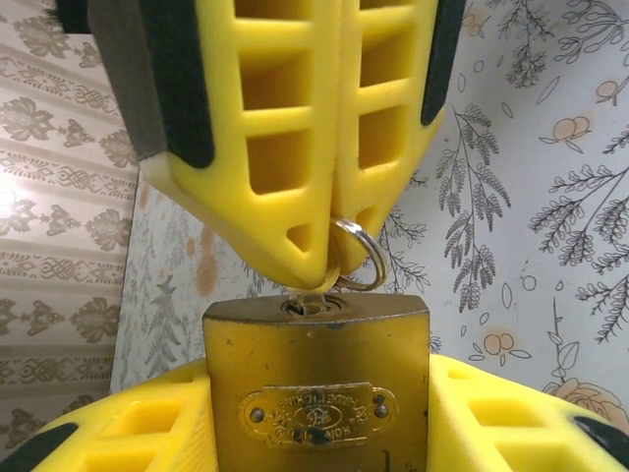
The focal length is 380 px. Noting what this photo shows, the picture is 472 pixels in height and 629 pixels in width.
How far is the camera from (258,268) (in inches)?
2.83

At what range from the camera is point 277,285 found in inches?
11.77

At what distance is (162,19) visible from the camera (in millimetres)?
40

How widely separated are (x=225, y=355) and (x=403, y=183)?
0.050m

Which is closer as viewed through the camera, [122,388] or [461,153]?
[461,153]

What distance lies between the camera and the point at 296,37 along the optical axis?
0.158 ft

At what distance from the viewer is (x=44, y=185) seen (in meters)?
0.562

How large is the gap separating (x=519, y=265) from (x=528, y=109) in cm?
7.4

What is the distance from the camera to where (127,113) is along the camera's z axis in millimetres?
60

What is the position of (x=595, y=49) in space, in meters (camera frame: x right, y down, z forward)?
(0.119, -0.081, 0.163)

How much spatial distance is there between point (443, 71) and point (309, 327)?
0.172 ft

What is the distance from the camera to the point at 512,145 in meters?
0.183

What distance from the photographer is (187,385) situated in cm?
7.7

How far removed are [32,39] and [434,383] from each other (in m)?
0.758

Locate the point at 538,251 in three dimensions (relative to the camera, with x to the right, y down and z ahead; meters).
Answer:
(0.096, 0.006, 0.166)

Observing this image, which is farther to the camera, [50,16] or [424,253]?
[50,16]

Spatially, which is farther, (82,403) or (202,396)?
(82,403)
